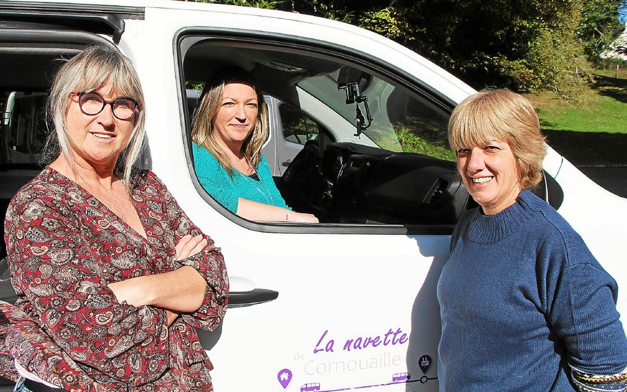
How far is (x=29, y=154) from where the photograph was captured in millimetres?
3938

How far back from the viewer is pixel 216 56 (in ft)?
8.18

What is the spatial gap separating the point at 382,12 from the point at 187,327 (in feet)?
35.2

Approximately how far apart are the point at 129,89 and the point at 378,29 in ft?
34.6

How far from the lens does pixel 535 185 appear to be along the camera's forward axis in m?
1.59

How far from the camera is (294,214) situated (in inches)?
82.5

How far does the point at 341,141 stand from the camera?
334 centimetres

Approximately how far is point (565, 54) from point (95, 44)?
15236mm

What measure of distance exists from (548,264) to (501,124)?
385 millimetres

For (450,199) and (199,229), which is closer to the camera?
(199,229)

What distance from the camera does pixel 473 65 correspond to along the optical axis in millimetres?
13047

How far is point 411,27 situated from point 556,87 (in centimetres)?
581

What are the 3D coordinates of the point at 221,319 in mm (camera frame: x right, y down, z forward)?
(-246, 330, 1481)

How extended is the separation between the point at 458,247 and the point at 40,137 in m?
3.37

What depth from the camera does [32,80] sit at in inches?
127

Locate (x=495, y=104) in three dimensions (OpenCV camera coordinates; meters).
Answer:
(0.49, -0.25, 1.49)

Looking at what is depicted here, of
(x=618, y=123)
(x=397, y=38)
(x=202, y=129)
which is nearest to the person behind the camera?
(x=202, y=129)

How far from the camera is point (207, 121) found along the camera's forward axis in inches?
88.3

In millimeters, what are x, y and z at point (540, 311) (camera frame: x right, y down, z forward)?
(570, 291, 1389)

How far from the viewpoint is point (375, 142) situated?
10.5ft

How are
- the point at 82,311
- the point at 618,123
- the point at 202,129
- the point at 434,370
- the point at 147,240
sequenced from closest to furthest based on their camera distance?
the point at 82,311 → the point at 147,240 → the point at 434,370 → the point at 202,129 → the point at 618,123

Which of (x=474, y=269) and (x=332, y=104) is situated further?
(x=332, y=104)

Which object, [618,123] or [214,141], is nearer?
[214,141]
